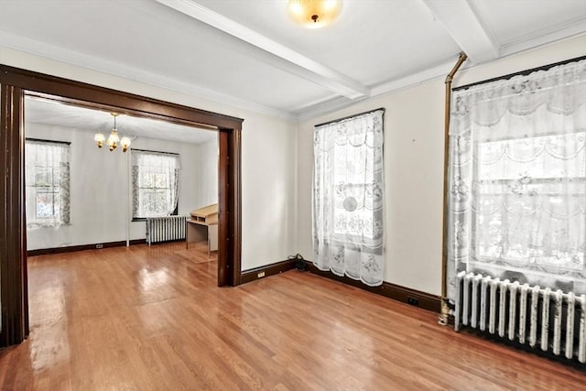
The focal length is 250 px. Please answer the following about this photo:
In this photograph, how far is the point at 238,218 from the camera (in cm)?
376

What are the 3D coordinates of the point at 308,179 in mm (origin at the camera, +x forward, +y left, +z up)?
(4387, -261, 269)

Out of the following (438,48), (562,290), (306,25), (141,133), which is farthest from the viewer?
(141,133)

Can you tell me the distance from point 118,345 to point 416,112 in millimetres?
3828

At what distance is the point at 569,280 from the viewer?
1.97 m

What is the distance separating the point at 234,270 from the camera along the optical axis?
12.1 ft

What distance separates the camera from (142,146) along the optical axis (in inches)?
259

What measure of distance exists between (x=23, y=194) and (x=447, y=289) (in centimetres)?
414

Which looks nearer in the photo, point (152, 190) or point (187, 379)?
point (187, 379)

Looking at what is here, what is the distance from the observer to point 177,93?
3197mm

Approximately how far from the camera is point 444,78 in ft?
9.01

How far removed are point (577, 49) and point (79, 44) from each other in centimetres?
428

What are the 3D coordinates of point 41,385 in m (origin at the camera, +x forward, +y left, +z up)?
(1.74, 1.72, -1.30)

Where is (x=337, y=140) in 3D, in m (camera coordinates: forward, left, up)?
(3.78, -0.66, 0.82)

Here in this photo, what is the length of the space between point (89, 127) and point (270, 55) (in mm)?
5333

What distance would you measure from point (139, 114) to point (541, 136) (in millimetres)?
3958

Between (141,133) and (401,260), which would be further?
(141,133)

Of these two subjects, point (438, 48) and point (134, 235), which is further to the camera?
point (134, 235)

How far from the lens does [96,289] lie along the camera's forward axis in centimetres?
347

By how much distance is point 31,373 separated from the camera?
1.87 m

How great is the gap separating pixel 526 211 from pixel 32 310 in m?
5.06

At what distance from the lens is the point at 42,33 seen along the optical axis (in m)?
2.20

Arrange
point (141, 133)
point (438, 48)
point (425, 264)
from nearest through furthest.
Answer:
point (438, 48) → point (425, 264) → point (141, 133)
